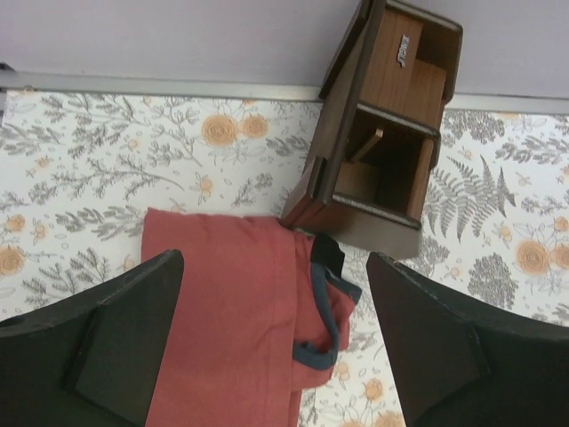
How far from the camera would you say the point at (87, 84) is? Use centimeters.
39.9 centimeters or so.

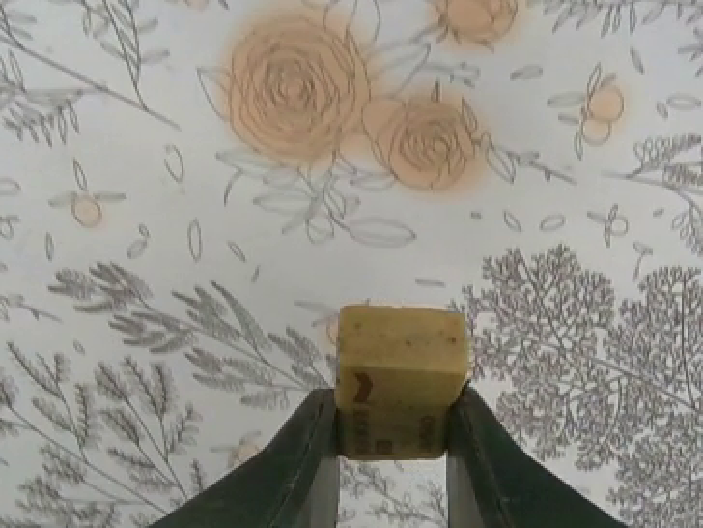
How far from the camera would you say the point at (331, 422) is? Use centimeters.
12.3 centimeters or so.

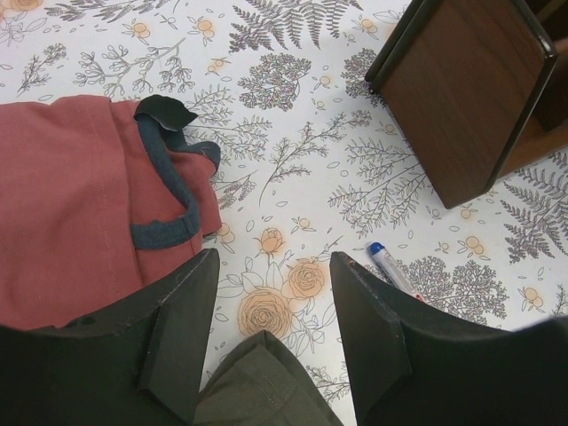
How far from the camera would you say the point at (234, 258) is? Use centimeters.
26.2 centimeters or so.

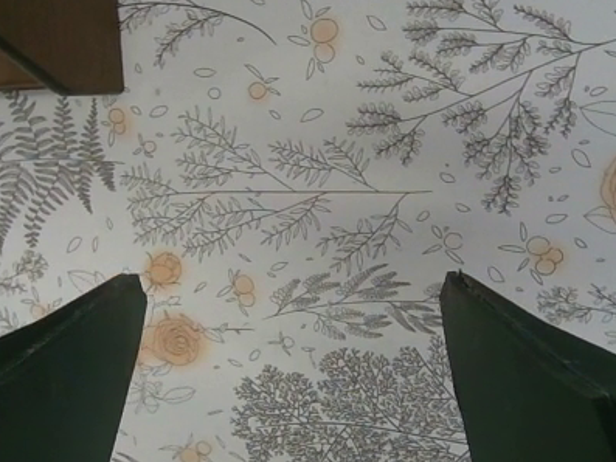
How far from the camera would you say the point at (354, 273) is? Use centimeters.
29.6 centimeters or so.

